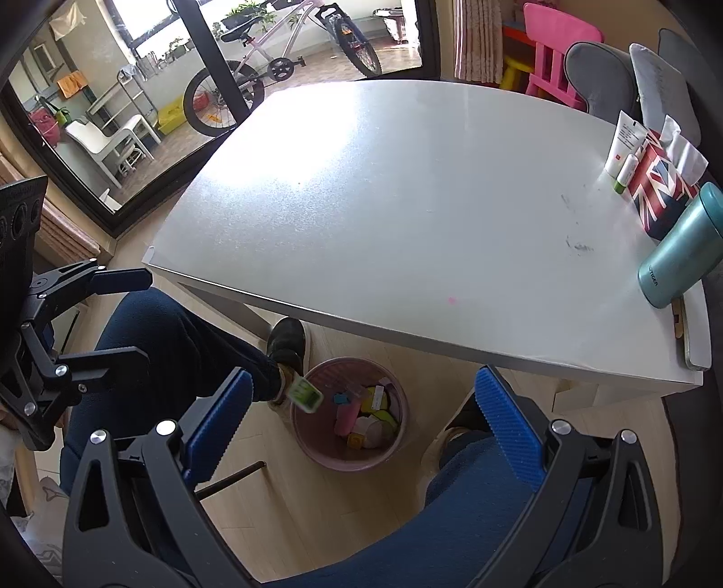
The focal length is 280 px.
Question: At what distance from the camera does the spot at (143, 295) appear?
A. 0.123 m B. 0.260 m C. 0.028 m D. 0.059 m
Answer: B

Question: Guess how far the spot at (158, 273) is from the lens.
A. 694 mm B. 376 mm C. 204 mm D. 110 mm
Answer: B

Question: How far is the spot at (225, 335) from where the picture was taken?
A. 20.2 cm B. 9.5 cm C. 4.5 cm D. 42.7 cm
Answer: D

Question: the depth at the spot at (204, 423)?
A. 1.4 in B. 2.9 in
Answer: B

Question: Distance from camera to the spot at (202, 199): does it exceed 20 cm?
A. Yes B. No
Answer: A

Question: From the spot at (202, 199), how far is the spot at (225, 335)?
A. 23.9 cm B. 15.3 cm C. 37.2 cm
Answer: A

